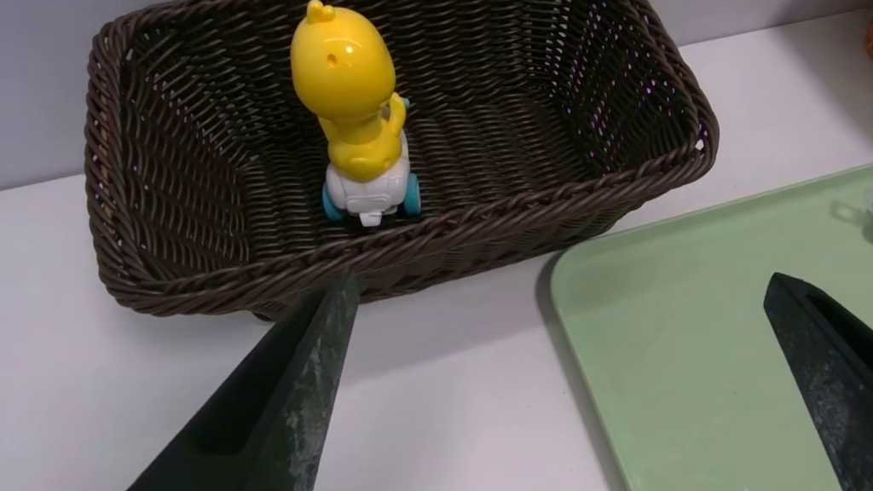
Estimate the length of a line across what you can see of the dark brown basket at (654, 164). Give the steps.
True size ~ 30.4 cm
Edges: (84, 157), (715, 157)
Apparent size = 715 - 84 = 631 px
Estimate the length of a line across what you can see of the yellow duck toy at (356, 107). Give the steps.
True size ~ 4.4 cm
Edges: (319, 120), (397, 94)
Apparent size = sqrt((397 - 319)**2 + (120 - 94)**2) = 82 px
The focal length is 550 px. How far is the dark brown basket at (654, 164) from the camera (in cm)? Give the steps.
Distance = focal length * true size / apparent size = 550 * 30.4 / 631 = 26.5 cm
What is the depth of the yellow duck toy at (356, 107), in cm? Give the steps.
Distance = focal length * true size / apparent size = 550 * 4.4 / 82 = 29.5 cm
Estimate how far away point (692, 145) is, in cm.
27.2
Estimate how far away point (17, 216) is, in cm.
37.2
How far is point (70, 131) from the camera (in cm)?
36.4
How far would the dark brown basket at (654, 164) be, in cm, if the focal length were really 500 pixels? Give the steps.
Distance = focal length * true size / apparent size = 500 * 30.4 / 631 = 24.1 cm
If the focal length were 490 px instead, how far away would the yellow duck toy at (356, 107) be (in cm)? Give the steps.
Distance = focal length * true size / apparent size = 490 * 4.4 / 82 = 26.3 cm
